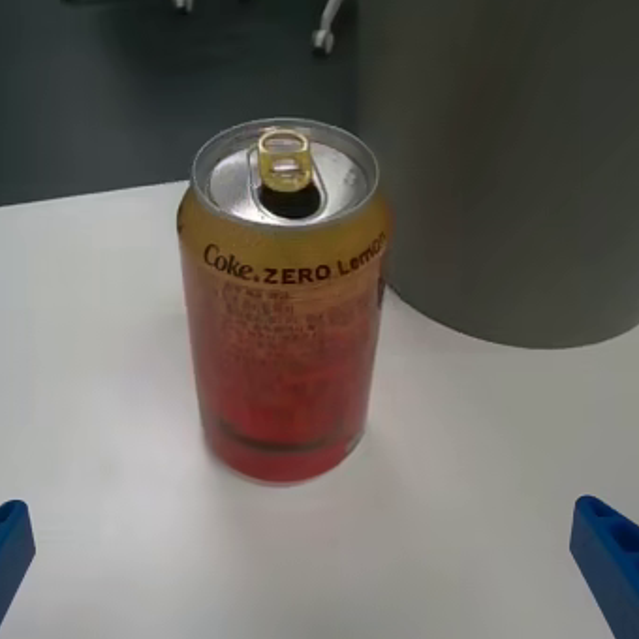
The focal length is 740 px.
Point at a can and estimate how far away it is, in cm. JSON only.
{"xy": [286, 301], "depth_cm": 20.8}
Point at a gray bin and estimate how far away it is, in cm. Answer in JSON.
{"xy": [557, 23], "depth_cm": 22.5}
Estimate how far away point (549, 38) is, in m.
0.229
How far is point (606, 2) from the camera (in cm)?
21.5
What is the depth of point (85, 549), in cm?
26.1
